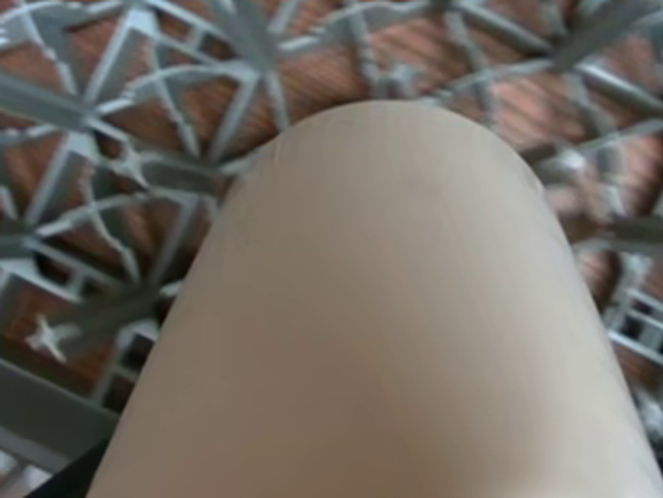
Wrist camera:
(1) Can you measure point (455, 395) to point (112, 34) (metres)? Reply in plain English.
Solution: The actual distance between point (455, 395) and point (112, 34) is close to 0.232 m.
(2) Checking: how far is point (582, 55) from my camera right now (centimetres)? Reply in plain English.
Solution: Relative to the camera, point (582, 55) sits at a depth of 22.7 cm.
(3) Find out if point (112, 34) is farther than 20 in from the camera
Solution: No.
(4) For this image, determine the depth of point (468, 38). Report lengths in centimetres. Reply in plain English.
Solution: The camera is separated from point (468, 38) by 24.4 cm.
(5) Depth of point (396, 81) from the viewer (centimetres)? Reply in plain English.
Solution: The distance from the camera to point (396, 81) is 24.8 cm.
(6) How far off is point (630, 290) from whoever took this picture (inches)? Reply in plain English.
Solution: The z-distance from the camera to point (630, 290) is 9.5 in.
